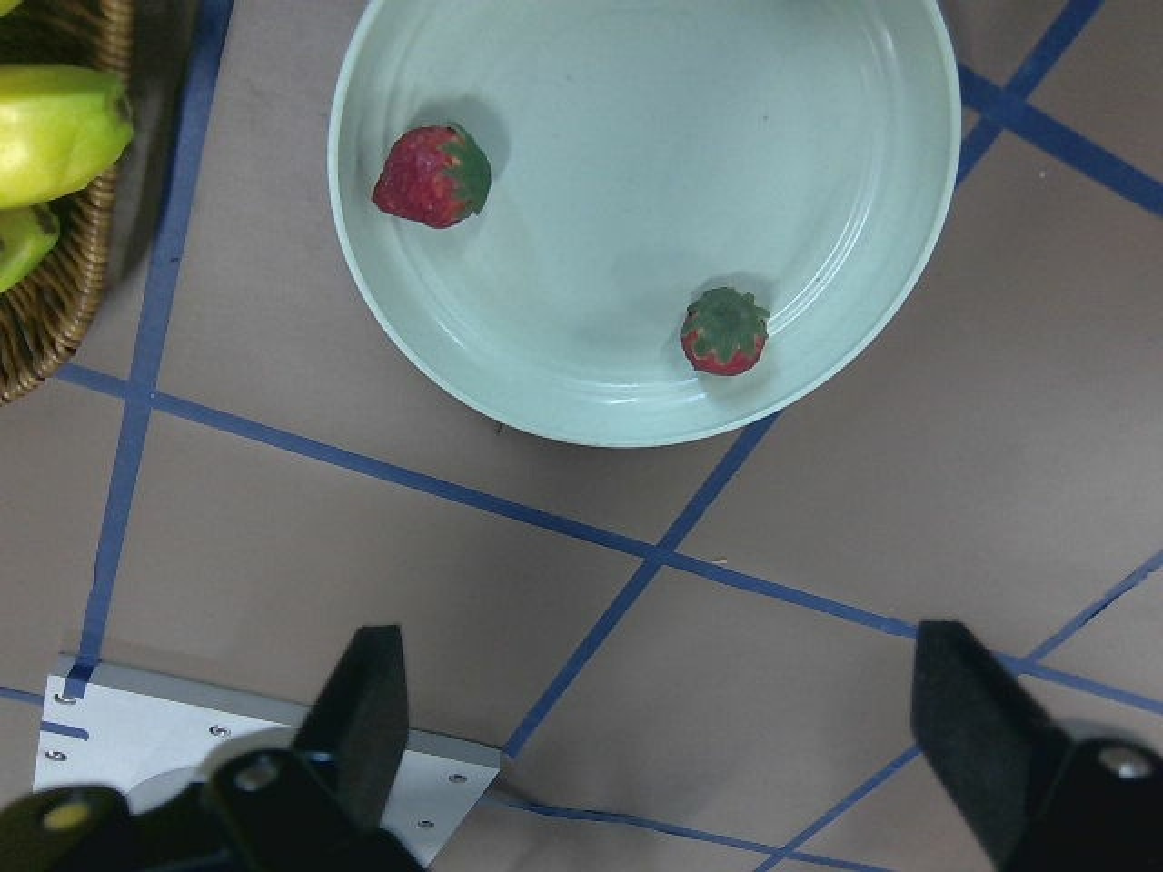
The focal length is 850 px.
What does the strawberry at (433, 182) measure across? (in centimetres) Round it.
3 cm.
